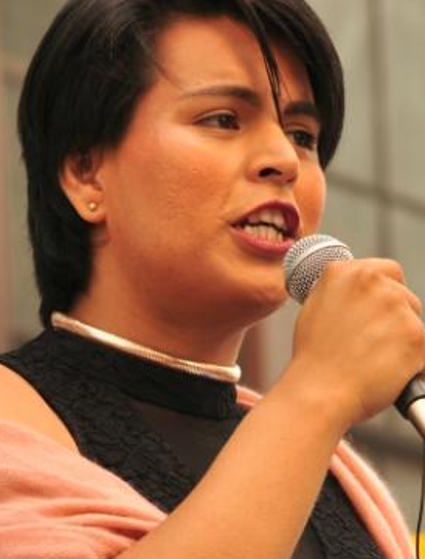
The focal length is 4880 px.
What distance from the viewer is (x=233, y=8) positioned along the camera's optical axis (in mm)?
6083

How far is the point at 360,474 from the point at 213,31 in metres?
0.64

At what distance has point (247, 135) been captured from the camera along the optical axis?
5.98 metres

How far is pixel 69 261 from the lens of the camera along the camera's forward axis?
617 centimetres

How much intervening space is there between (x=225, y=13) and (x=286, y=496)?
0.92 m

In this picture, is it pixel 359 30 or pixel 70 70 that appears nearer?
pixel 70 70

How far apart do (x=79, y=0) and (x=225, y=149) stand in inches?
14.7

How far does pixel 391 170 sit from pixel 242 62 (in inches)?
453

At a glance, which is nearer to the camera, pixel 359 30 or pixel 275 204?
pixel 275 204

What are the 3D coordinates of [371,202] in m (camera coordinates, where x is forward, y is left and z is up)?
(17.34, -0.56, 0.27)

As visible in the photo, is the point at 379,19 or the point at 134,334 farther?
the point at 379,19

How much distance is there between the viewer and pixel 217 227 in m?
5.87

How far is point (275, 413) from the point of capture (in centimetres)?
546

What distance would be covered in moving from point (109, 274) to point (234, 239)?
272 mm

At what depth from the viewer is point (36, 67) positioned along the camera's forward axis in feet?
20.3

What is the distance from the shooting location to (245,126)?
600 cm

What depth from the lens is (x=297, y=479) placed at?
17.7ft

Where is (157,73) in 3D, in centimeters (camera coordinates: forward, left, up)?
(605, 7, 25)

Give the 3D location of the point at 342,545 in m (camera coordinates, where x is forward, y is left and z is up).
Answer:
(6.03, -0.16, -0.33)

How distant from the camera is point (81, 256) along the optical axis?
20.2 feet

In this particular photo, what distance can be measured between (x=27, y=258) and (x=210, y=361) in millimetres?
8828
